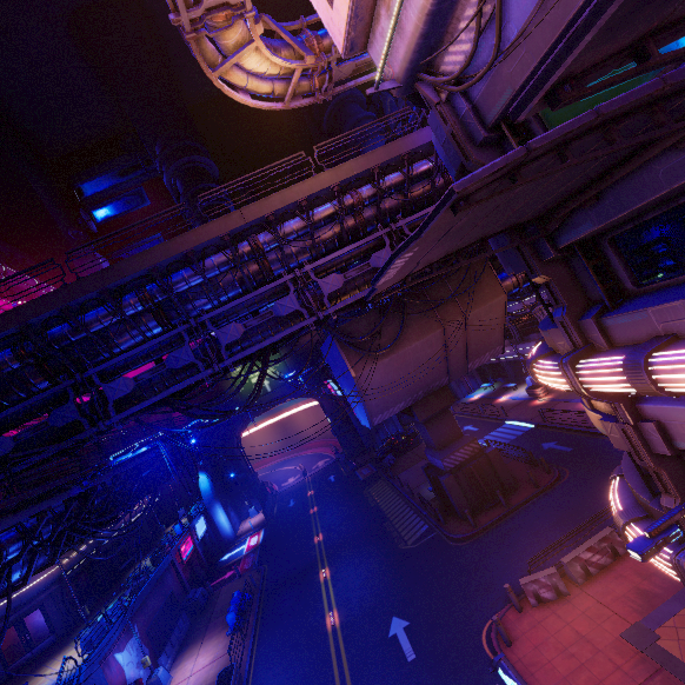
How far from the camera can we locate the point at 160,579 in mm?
28146

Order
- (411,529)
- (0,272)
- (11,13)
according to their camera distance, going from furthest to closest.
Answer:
(11,13)
(0,272)
(411,529)

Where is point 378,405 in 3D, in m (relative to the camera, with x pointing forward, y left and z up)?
(22.37, -2.10, -3.71)

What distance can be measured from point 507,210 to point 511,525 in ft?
65.5

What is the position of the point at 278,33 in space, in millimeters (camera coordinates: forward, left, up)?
(16155, 2796, 13389)

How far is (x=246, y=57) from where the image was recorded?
14.7 m

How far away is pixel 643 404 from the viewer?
8051mm

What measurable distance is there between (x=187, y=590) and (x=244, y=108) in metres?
76.9

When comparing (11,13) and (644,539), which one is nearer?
(644,539)

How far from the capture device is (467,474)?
915 inches

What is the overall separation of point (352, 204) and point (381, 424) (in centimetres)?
3705

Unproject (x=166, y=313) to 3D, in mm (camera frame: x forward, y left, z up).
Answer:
(16141, 7652, 1259)

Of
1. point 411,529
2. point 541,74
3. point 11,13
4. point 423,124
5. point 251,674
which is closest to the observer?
point 541,74

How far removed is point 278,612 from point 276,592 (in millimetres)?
2692

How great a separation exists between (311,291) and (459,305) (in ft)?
29.2

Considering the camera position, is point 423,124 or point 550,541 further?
point 423,124

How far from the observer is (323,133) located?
192ft

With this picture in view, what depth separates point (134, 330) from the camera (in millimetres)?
15909

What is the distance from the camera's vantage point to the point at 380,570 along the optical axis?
22643mm

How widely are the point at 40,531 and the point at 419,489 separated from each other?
82.4ft

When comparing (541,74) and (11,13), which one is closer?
(541,74)

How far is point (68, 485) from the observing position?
11.8 meters

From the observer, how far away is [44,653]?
78.2ft
